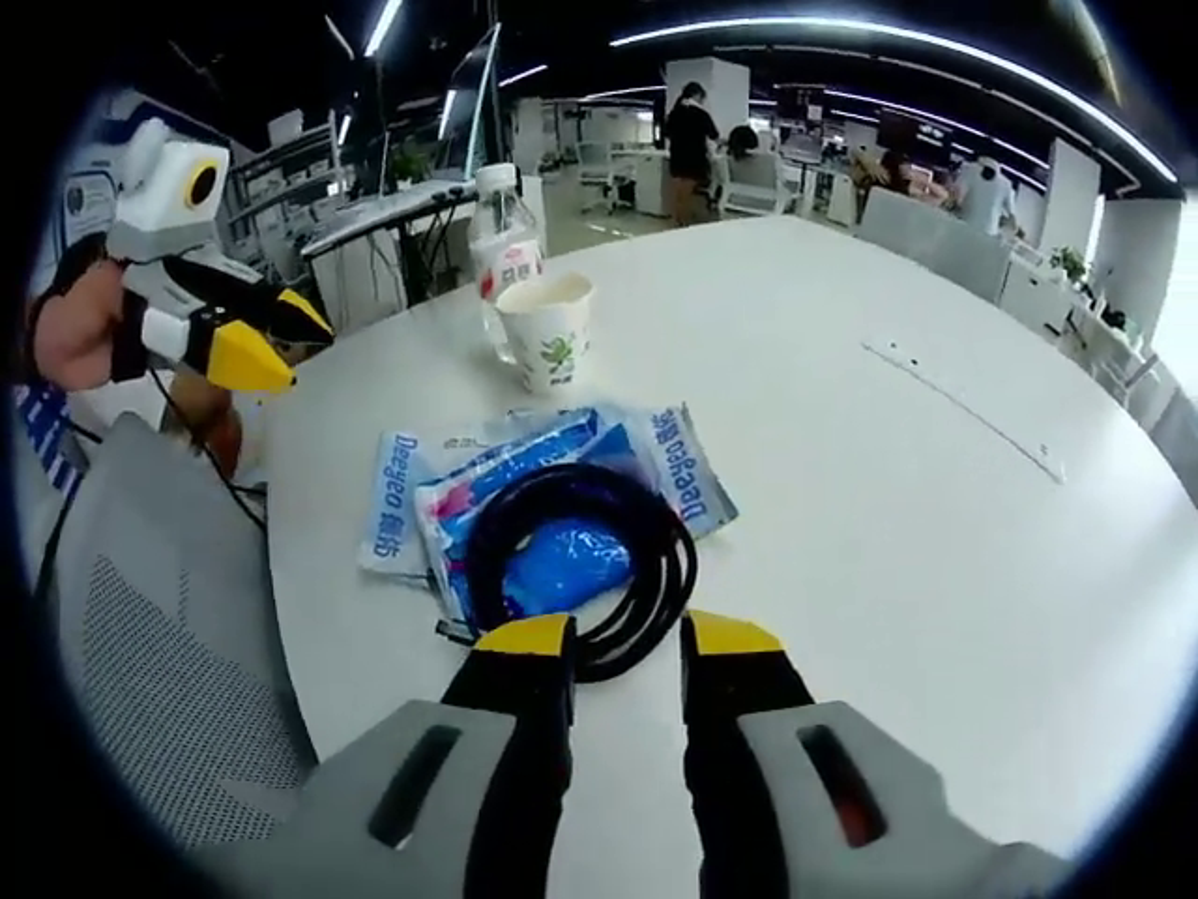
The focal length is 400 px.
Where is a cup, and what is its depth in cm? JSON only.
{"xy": [543, 309], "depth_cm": 24.6}
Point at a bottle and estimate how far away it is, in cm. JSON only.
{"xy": [506, 244], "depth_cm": 26.9}
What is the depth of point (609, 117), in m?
3.569
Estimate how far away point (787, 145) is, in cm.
247.0
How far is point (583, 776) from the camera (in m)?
0.121
